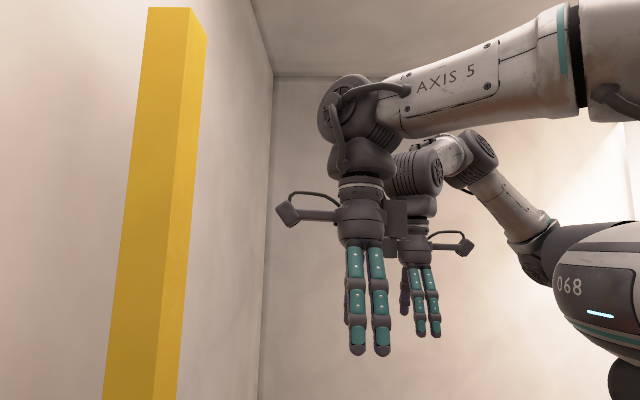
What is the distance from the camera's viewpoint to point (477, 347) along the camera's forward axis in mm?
2184

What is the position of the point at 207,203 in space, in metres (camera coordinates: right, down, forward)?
(-0.440, 0.014, 1.193)

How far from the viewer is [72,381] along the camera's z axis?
1.869 ft

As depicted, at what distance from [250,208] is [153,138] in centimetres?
135.6

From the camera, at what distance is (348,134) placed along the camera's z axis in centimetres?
24.2

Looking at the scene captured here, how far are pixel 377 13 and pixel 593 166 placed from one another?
6.675ft

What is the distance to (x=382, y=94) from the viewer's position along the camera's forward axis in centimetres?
23.5

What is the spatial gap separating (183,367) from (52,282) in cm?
64.8

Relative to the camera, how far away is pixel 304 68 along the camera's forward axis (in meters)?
2.413

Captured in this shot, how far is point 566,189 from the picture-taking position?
2.336 m

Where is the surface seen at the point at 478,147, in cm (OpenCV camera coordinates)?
(25.9, -8.6, 50.0)

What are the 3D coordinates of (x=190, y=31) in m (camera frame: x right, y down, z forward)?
(-0.238, -0.309, 0.561)

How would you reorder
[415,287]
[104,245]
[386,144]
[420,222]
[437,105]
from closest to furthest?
[437,105]
[386,144]
[415,287]
[420,222]
[104,245]

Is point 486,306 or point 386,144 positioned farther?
point 486,306

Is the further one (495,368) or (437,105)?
(495,368)

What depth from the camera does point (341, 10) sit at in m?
1.808

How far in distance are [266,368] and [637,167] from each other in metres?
3.069

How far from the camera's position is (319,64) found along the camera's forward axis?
2.355 metres

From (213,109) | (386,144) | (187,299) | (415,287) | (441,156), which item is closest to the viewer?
(386,144)

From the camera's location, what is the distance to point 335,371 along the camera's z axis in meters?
2.180

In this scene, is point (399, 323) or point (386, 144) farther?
point (399, 323)

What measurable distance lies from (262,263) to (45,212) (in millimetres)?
1801

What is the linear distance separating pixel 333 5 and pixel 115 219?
169.0cm
